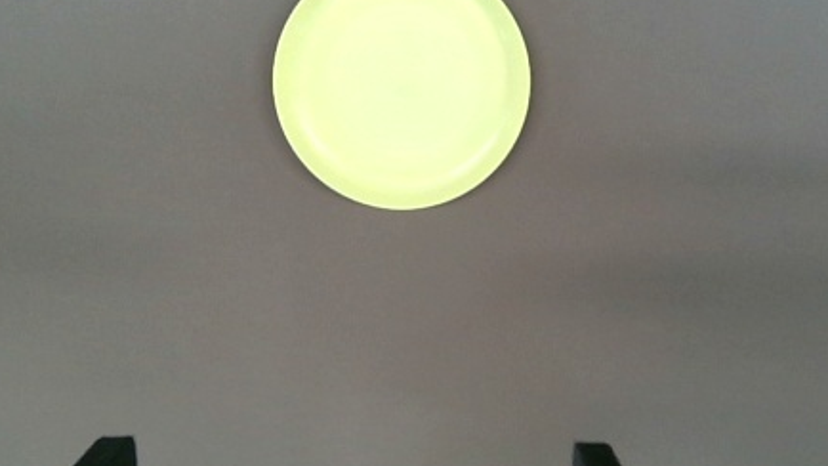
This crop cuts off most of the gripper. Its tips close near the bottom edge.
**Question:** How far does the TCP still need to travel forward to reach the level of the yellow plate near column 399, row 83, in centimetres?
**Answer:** 39

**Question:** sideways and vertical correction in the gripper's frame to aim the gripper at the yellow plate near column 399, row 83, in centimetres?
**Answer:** right: 1, then up: 9

